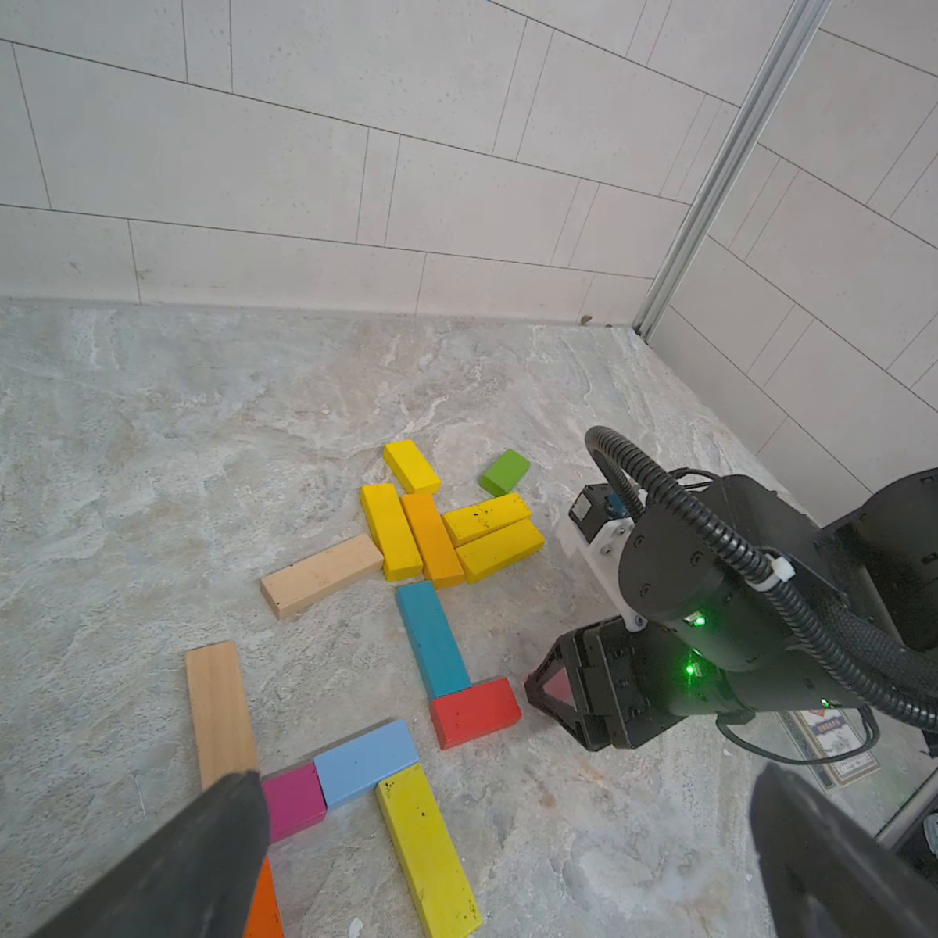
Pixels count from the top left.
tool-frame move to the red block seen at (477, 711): left by 0.023 meters; down by 0.207 meters; forward by 0.201 meters
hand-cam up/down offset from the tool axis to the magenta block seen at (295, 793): down by 0.192 meters
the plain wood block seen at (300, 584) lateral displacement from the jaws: left by 0.155 meters
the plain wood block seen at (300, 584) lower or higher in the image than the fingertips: higher
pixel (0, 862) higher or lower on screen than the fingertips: lower
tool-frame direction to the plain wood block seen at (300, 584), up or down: down
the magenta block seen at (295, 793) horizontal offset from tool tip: left by 0.124 meters
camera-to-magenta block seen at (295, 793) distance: 0.301 meters
